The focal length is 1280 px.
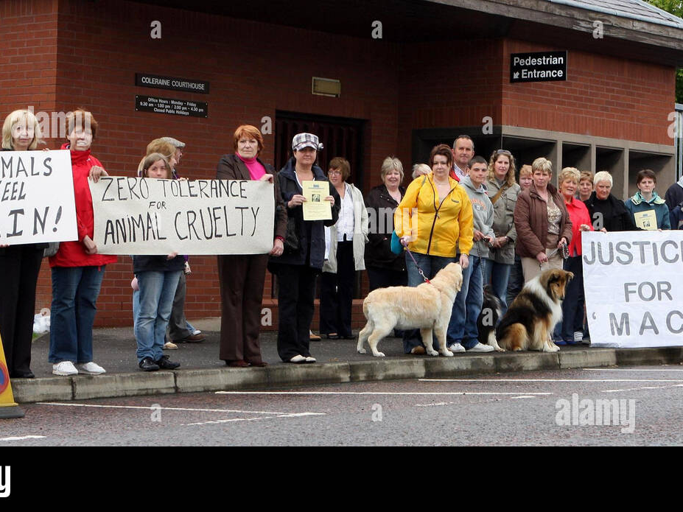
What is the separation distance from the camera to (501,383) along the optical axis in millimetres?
11806

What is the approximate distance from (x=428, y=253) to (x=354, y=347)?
1671 mm

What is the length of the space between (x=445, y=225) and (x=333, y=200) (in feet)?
5.62

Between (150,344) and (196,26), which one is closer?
(150,344)

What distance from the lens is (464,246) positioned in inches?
507

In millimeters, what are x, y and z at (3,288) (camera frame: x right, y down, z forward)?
(-2640, 253, 10048)

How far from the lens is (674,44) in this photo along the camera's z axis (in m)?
19.3

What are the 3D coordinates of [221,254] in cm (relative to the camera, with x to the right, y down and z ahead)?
(-105, -1, 1124)

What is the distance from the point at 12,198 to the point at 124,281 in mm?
5446

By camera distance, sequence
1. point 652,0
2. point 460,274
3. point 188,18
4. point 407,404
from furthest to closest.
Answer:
point 652,0 → point 188,18 → point 460,274 → point 407,404

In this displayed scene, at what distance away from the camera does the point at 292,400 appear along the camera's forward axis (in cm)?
1027

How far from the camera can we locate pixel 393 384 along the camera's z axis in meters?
11.7

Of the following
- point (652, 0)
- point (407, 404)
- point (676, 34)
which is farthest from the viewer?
point (652, 0)

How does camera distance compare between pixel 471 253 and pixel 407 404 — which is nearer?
pixel 407 404

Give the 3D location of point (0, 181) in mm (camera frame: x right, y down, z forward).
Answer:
(-2643, -577, 9970)

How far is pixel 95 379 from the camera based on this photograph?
10.3m

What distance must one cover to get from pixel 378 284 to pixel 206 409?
499cm

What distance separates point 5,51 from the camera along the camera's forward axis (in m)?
15.0

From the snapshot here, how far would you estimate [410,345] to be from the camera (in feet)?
43.5

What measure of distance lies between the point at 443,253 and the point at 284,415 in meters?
4.11

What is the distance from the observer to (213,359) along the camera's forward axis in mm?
12212

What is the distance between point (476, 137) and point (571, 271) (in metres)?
3.79

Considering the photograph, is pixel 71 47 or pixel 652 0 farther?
pixel 652 0
